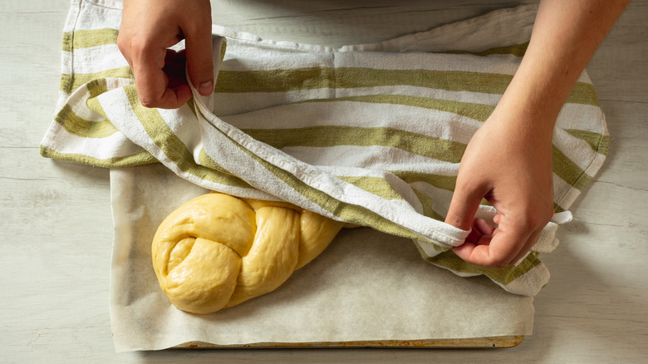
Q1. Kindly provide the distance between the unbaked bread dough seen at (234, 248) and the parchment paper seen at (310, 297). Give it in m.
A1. ~0.086 metres

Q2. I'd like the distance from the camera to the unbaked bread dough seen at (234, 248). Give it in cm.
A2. ~62.0 centimetres

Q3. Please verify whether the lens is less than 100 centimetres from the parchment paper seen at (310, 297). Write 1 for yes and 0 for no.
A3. 1

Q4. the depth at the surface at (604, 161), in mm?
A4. ~701 millimetres

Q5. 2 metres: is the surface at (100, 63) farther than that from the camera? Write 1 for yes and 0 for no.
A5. 0

